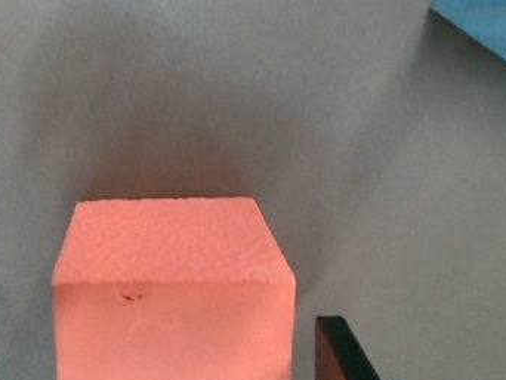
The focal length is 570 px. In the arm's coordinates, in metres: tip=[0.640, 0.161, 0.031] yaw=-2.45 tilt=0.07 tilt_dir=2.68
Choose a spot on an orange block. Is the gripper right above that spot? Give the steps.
Orange block: pixel (170, 348)
Where the gripper would land: (147, 328)
Error right in the image: about 0.007 m
Error up in the image: about 0.008 m (measured parallel to the ground, though from here the point appears below the landing spot)
Image right, in the arm's axes = (cos(yaw), sin(yaw)) = (cos(-2.45), sin(-2.45)) = (-0.770, -0.638)
Image up, in the arm's axes = (-sin(yaw), cos(yaw)) = (0.638, -0.770)
Move = error right * image right + error up * image up = 0.007 * (-0.770, -0.638) + 0.008 * (0.638, -0.770) = (0.000, -0.011) m
Goal = tip + move = (0.640, 0.161) + (0.000, -0.011) = (0.640, 0.150) m
Distance to move = sqrt(0.000^2 + (-0.011)^2) = 0.011 m
Lined up (within 0.02 m)? 0.011 < 0.02, so yes
